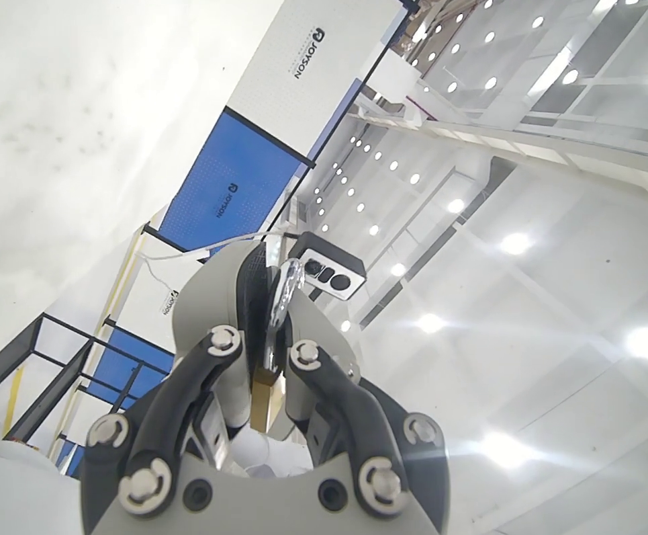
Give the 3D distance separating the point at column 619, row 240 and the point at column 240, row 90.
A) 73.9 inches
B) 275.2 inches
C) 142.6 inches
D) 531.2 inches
B) 275.2 inches

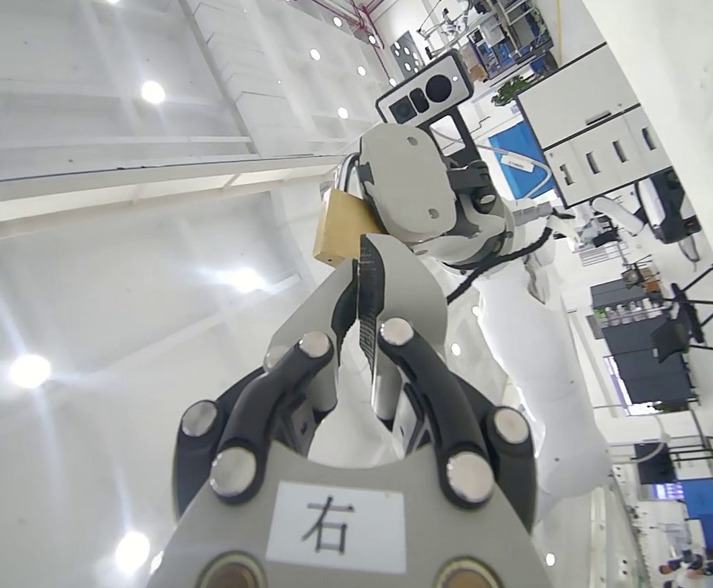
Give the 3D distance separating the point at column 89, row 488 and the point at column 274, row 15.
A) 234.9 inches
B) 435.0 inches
A) 234.9 inches

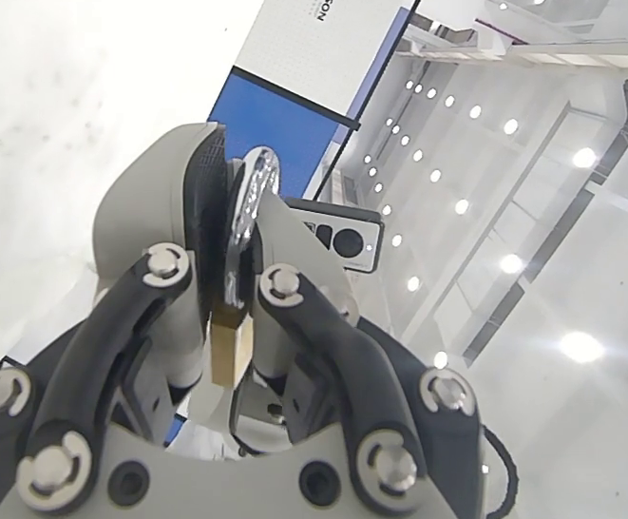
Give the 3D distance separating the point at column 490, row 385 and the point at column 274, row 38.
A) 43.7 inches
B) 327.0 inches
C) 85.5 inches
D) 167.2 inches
B) 327.0 inches

